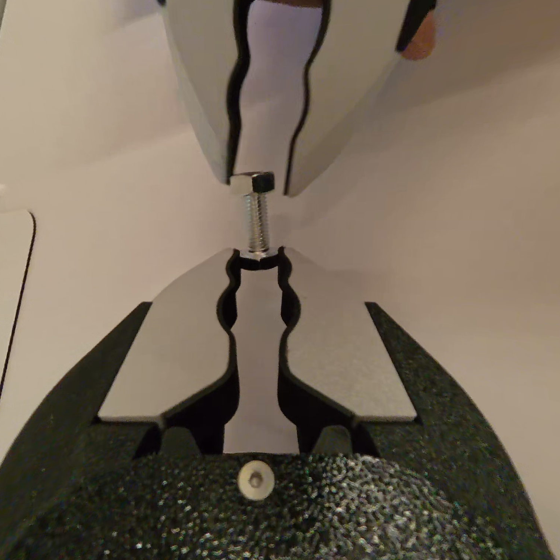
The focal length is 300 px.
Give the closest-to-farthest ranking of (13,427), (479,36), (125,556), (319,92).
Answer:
(125,556)
(319,92)
(479,36)
(13,427)

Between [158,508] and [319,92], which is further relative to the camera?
[319,92]

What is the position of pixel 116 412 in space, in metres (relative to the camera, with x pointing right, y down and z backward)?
(-0.035, 0.028, -0.062)

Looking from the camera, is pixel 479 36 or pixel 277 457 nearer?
pixel 277 457

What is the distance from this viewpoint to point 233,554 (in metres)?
0.042

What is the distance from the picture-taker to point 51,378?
0.236 m

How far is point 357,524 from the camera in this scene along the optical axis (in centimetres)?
4.7

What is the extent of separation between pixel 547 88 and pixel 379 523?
185 mm

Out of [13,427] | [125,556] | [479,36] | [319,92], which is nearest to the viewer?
[125,556]

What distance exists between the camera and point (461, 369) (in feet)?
0.440

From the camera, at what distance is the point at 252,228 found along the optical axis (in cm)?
11.7

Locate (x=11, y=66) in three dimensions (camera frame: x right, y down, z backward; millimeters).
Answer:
(-365, -290, -376)

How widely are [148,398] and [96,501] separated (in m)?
0.021

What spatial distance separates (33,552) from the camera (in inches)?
1.57

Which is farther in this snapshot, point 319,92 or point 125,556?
point 319,92

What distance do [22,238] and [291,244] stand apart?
29.4cm

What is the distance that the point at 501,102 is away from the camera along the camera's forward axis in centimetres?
14.6

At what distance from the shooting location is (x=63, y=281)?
0.252 meters

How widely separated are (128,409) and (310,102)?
100 millimetres

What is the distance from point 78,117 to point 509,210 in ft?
1.206

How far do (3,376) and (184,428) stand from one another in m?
0.321

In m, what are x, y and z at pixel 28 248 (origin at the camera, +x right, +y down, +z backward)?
(-0.252, -0.032, -0.279)

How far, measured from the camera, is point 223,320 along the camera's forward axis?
0.304 ft
